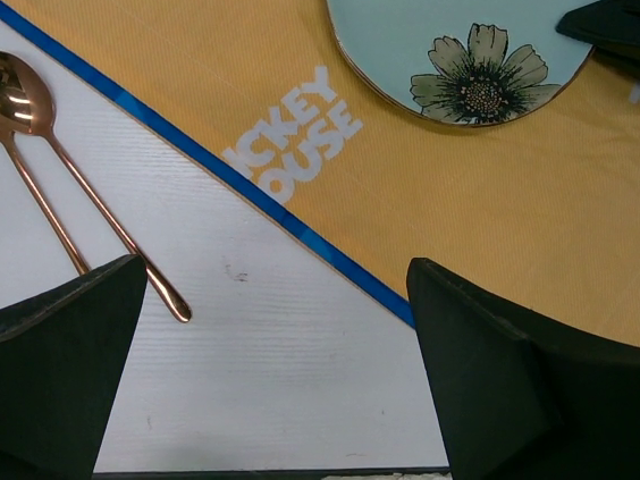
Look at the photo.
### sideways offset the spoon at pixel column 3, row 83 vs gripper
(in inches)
6.7 left

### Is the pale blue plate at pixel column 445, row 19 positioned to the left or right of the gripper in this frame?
right

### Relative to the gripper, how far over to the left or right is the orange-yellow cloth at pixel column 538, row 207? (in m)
0.185 right

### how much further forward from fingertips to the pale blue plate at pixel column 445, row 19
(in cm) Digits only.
21.9

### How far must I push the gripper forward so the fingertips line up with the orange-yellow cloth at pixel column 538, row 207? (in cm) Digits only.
12.8

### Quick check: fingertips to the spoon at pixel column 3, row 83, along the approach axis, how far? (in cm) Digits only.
14.9

